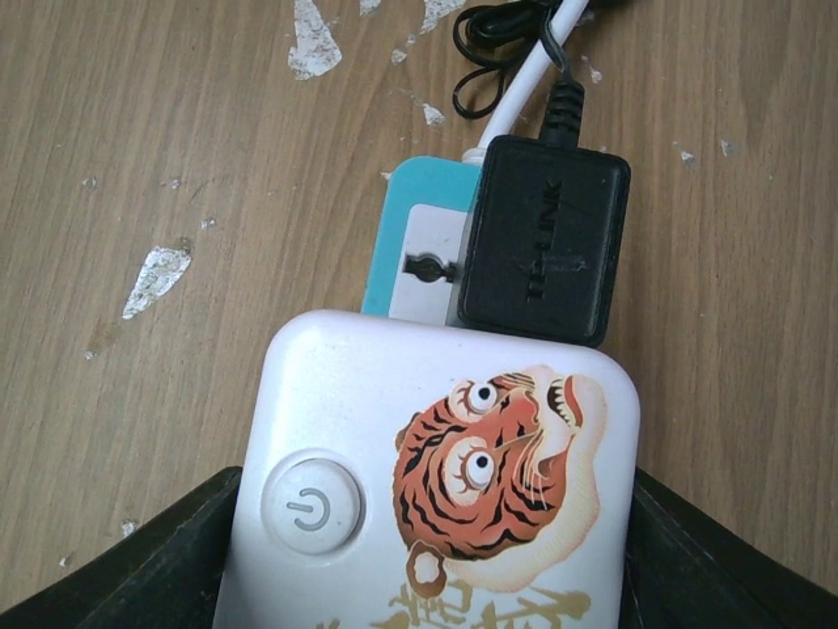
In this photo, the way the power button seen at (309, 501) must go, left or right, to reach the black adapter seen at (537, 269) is right.
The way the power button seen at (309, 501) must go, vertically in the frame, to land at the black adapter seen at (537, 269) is up.
